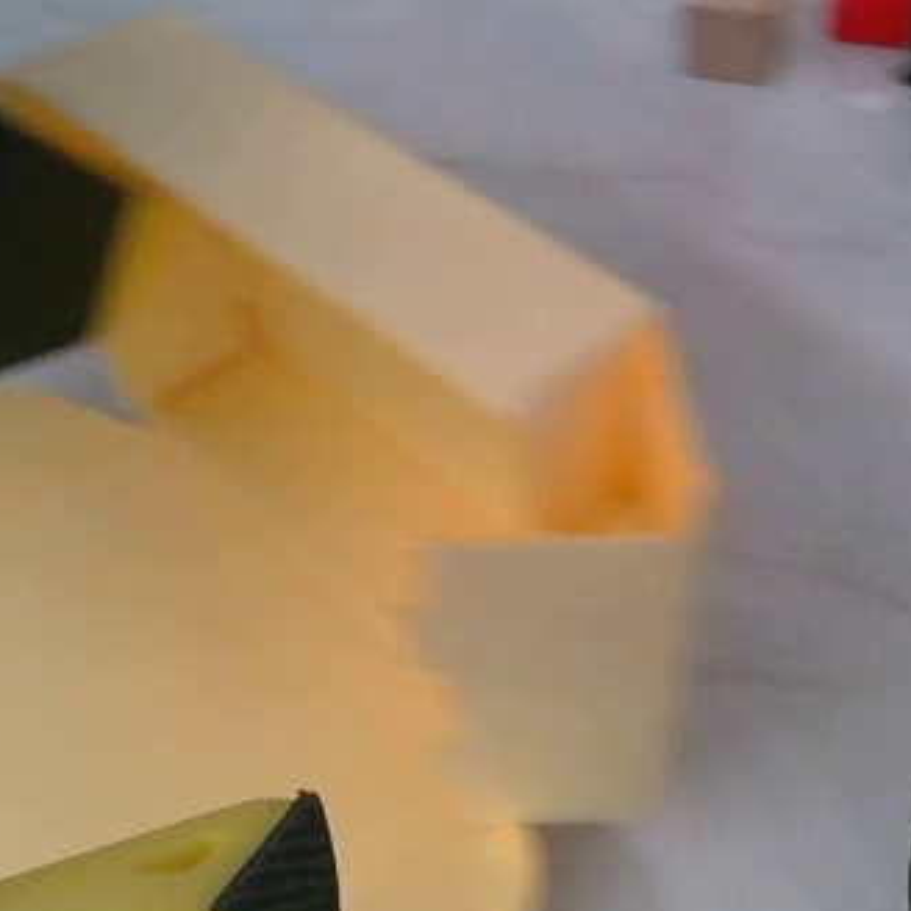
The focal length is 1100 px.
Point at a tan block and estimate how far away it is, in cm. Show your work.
Position in the image: (740, 9)
Opposite edges: (686, 11), (790, 26)
Span in pixels = √((790 − 686)² + (26 − 11)²) = 105 px
Real span ≈ 3.7 cm
Distance from the camera = focal length × real span / span in pixels = 1100 × 3.7 / 105 = 38.8 cm
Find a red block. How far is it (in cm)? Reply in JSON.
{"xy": [881, 4], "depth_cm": 36.7}
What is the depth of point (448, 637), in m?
0.17
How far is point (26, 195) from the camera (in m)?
0.21
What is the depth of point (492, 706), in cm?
18.5
